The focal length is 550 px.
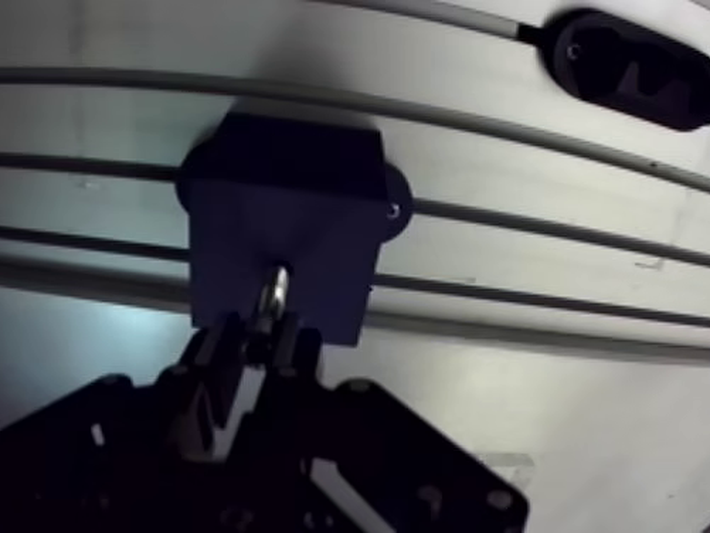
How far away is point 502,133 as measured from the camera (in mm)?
261

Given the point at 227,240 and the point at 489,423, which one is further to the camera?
the point at 489,423

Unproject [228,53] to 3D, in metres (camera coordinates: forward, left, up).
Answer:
(0.229, 0.057, 0.097)

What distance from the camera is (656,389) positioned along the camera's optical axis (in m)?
0.356

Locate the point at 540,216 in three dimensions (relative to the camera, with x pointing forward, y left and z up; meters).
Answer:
(0.282, -0.100, 0.028)

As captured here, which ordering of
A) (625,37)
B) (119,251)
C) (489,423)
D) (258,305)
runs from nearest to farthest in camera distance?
(258,305) → (625,37) → (119,251) → (489,423)

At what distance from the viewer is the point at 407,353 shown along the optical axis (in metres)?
0.328

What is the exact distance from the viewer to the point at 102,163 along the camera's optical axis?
0.264m

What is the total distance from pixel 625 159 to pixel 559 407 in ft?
0.609

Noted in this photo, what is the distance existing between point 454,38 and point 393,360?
0.632 ft

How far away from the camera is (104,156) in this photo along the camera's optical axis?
256mm

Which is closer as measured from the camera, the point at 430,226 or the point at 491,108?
the point at 491,108

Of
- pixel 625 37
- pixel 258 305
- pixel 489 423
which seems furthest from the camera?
pixel 489 423

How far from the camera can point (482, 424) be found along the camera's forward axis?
14.58 inches

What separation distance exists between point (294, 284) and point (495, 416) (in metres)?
0.215

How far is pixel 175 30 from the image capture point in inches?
8.72

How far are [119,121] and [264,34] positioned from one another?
3.34 inches

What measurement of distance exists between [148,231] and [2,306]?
0.124 m

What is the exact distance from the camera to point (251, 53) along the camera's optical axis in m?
0.230

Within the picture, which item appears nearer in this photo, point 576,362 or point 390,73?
point 390,73

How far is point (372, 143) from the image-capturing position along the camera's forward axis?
23.9 centimetres

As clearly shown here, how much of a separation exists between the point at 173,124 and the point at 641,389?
356mm

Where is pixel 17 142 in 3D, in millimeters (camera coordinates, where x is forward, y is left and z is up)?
(248, 182, 68)
